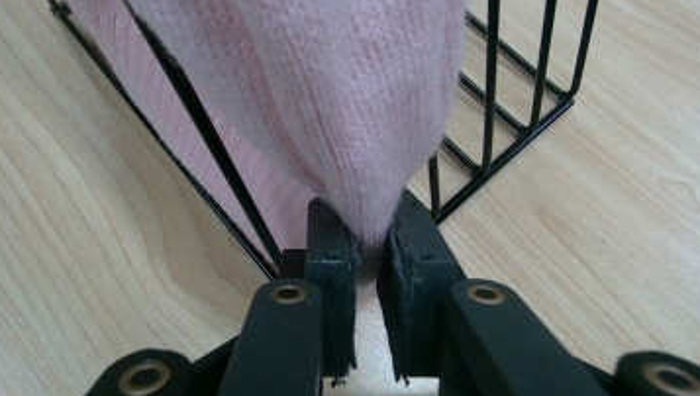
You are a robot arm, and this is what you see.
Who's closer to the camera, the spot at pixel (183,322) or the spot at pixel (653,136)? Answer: the spot at pixel (183,322)
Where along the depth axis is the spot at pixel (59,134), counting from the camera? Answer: 17.1 cm
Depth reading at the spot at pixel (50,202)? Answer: 16.0 cm
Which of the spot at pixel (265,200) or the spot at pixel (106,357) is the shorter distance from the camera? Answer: the spot at pixel (265,200)
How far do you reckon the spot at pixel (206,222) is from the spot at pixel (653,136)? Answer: 20.6 cm
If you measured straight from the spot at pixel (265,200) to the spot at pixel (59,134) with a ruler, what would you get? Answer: 11.5 cm
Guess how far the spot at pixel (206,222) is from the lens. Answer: 16.5 cm
